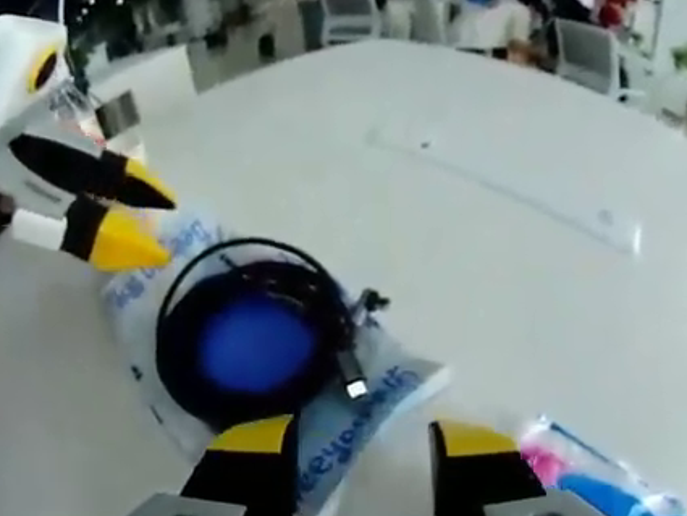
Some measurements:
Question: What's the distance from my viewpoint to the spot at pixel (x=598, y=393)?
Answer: 14.5 centimetres

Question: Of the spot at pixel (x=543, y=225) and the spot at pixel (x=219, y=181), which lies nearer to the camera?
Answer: the spot at pixel (x=543, y=225)

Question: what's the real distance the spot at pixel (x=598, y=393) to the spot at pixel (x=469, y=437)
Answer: 12.9 centimetres

